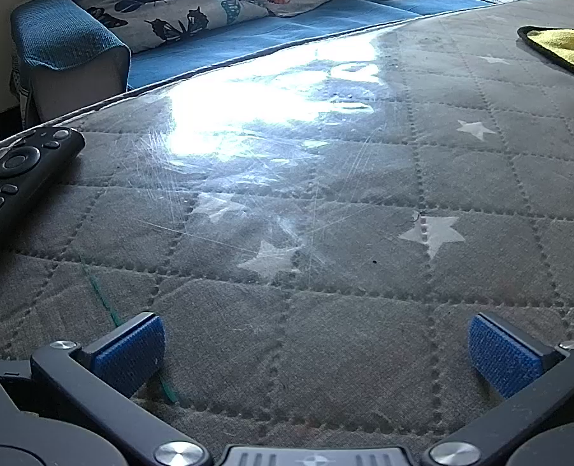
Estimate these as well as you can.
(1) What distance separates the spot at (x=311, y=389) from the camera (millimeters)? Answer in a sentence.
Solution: The depth of the spot at (x=311, y=389) is 148mm.
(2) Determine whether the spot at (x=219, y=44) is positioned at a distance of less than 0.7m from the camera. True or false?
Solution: False
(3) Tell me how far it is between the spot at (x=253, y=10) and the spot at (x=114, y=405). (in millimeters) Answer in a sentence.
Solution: Between the spot at (x=253, y=10) and the spot at (x=114, y=405), the distance is 1672mm.
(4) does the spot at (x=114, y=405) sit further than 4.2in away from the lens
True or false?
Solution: False
